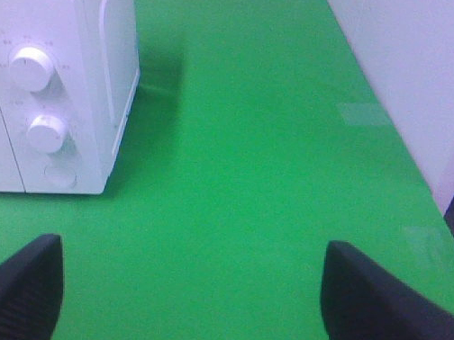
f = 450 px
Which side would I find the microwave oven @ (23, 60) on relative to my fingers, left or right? left
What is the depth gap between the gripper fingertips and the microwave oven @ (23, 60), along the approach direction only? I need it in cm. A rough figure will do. approximately 31cm
